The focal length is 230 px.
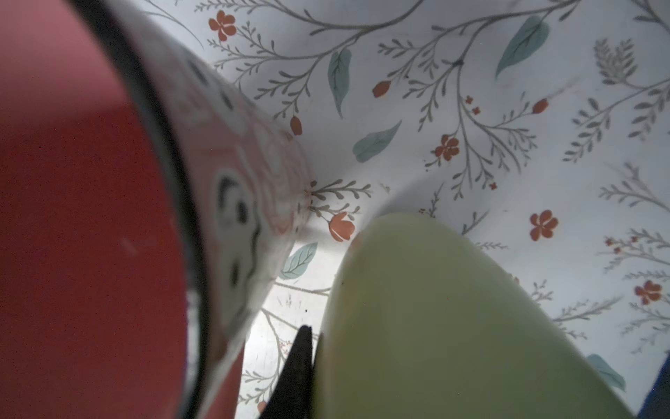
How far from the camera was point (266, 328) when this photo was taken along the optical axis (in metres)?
0.155

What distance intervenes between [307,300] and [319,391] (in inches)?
3.50

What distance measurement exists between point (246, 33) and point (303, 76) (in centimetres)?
3.9

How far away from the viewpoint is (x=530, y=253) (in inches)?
5.46

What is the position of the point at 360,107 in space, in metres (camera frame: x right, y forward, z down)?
(0.021, 0.133, -0.052)

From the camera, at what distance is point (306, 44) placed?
0.430ft

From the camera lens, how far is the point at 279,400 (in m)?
0.064

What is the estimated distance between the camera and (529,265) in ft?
0.458

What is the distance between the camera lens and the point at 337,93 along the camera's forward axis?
133 mm

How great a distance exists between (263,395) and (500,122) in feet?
0.720

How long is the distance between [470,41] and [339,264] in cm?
13.8

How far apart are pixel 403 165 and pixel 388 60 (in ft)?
0.178

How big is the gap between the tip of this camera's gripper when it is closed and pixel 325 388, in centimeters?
3.6

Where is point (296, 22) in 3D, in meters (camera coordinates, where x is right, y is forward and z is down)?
(-0.015, 0.130, -0.094)

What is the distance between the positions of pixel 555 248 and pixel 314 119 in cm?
15.8

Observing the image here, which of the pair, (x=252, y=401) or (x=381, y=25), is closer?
(x=381, y=25)

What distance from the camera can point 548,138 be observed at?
13.0 centimetres

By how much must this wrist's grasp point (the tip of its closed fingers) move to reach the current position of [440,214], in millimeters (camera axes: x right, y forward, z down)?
(70, 44, -45)

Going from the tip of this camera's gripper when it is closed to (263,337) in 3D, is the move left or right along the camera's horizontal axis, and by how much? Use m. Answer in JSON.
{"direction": "left", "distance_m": 0.039}

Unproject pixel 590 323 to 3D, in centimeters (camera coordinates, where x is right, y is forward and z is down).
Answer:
(16.2, 14.2, 6.8)

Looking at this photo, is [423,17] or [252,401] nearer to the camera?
[423,17]

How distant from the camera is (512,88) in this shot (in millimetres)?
128

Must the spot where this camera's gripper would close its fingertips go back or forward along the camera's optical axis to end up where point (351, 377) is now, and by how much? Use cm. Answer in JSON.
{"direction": "back", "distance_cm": 4.3}

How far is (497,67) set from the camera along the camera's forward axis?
127mm
